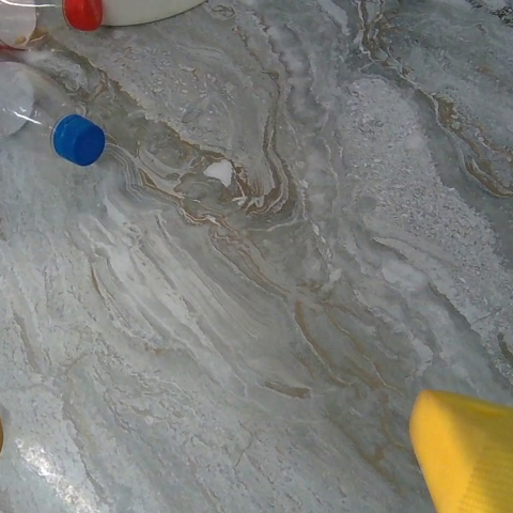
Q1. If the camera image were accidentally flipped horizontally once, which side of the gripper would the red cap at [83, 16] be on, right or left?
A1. right

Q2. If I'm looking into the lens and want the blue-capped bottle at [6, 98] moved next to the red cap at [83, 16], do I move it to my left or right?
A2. left

